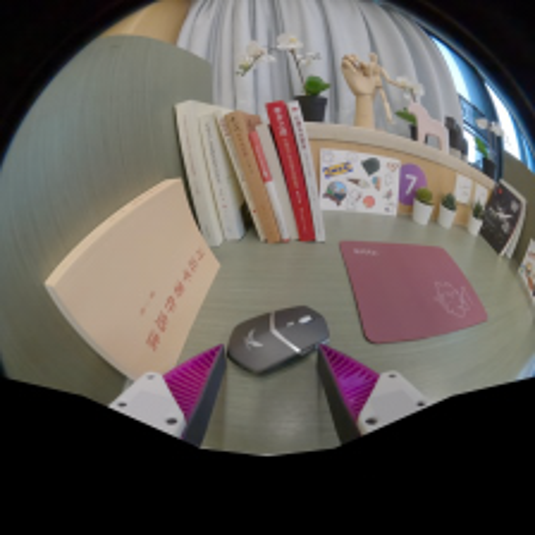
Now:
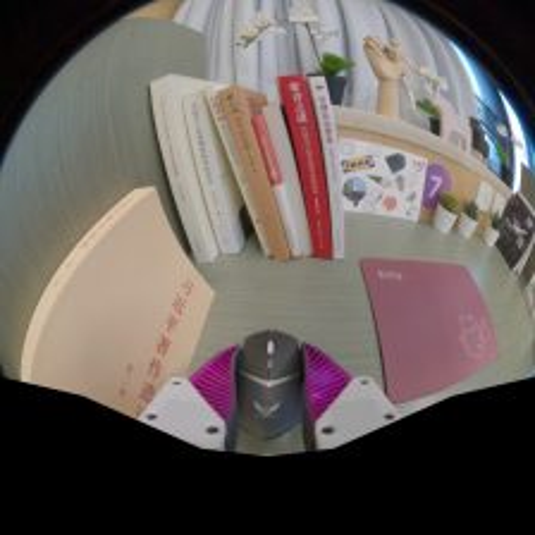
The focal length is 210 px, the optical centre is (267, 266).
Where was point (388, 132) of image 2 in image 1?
[362, 140]
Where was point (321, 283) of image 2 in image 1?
[305, 257]
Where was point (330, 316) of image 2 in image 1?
[312, 278]
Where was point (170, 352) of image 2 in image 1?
[184, 295]
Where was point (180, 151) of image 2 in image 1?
[197, 157]
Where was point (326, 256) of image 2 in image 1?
[309, 239]
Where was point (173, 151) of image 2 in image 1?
[192, 157]
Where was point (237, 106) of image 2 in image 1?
[238, 125]
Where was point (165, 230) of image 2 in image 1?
[186, 210]
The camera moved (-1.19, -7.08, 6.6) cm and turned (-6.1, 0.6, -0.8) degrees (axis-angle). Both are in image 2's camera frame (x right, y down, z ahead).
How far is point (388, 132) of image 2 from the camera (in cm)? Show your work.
Match in image 1: (362, 140)
Lens distortion: too large to triangulate
Depth by eye ≈ 28.8 cm
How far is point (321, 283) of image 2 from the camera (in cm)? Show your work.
Match in image 1: (305, 257)
Lens distortion: small
With the camera's turn undone = (305, 257) rotated by (6.1, -0.6, 0.8) degrees = (303, 235)
Disparity in y = 235 - 283 = -48 px
Pixels from centre = 235 - 266 = -31 px
Depth = (focal length × move down - pixels from centre × move ahead) / disparity = (210 × (-7.08) - (-31) × 6.6) / (-48) = (-1486.8 - (-204.6)) / (-48) = -1282.2 / (-48) = 26.7 cm
